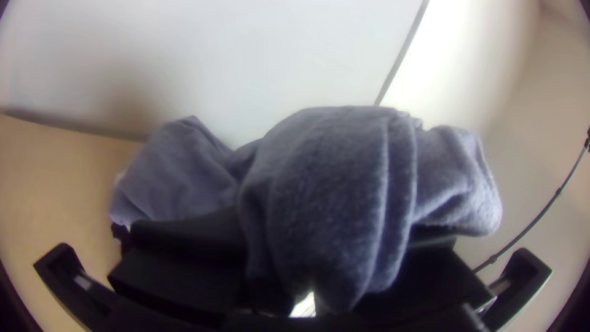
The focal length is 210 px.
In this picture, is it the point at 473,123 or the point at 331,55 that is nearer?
the point at 331,55

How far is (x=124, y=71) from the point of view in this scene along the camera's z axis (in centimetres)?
36.0

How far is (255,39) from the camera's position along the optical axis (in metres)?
0.407

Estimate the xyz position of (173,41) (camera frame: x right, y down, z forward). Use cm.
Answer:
(-26.2, -21.3, 36.0)

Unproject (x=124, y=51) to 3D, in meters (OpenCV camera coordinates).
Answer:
(-0.391, -0.205, 0.330)

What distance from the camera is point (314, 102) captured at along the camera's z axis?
541 millimetres

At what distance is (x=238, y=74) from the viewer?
451 millimetres

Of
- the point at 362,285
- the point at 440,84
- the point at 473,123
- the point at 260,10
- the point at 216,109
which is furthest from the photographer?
the point at 473,123

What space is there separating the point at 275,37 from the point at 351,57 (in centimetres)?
19.2

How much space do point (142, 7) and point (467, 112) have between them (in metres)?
1.142

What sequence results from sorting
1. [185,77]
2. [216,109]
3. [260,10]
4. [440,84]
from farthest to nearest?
[440,84], [216,109], [185,77], [260,10]

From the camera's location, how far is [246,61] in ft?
1.428

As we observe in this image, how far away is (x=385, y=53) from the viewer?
1.566 feet

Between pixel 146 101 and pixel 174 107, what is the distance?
0.082 metres

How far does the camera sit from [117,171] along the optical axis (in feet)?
0.926

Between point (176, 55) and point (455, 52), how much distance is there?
79.4 centimetres

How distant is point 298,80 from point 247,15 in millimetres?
195

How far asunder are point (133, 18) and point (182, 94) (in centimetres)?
22.8

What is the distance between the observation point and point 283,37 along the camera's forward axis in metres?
0.417

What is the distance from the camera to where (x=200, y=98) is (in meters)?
0.465

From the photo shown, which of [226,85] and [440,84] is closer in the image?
[226,85]

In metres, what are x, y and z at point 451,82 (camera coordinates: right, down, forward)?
(0.539, -0.204, 0.564)
